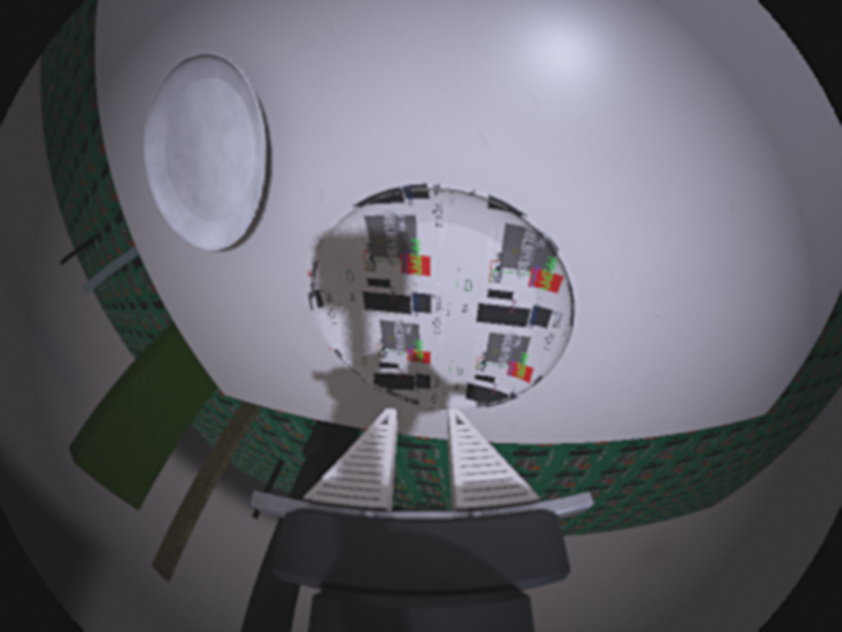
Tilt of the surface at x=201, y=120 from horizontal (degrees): 0°
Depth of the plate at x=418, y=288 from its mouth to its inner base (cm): 1.4 cm
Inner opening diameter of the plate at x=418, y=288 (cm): 21.6 cm
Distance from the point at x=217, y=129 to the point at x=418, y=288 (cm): 22.1 cm
